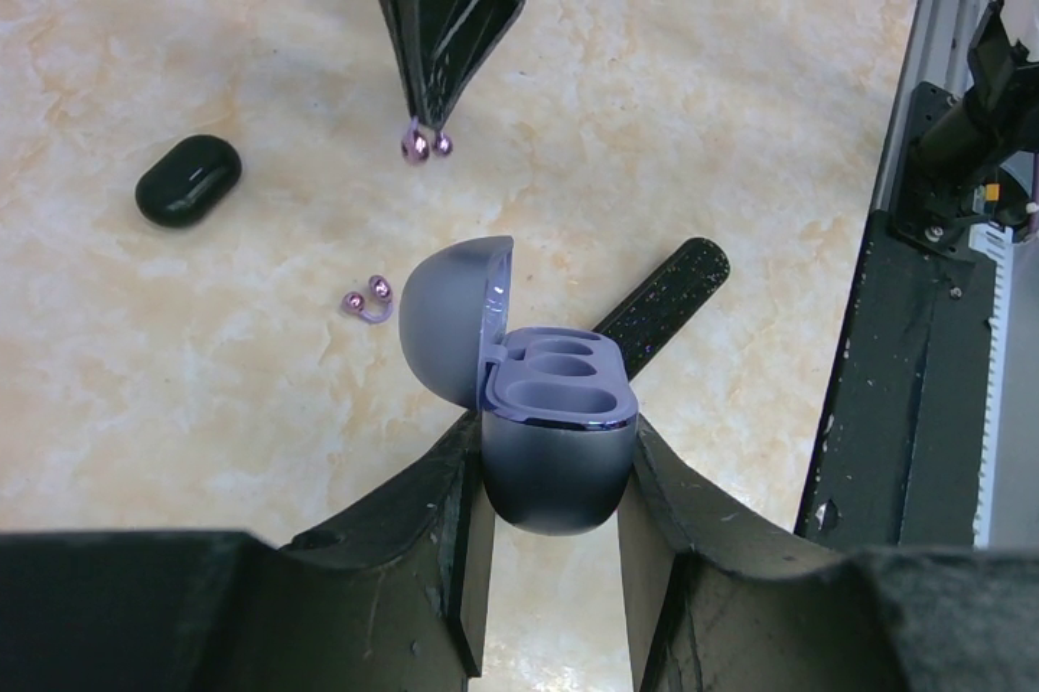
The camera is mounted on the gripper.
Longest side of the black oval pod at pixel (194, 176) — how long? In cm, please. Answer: I'd guess 6.5 centimetres.
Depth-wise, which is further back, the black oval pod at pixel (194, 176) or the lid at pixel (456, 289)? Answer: The black oval pod, it's more distant.
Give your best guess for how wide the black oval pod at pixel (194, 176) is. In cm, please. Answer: It measures about 4.1 centimetres.
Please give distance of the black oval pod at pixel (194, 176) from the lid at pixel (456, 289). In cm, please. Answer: roughly 33.9 centimetres
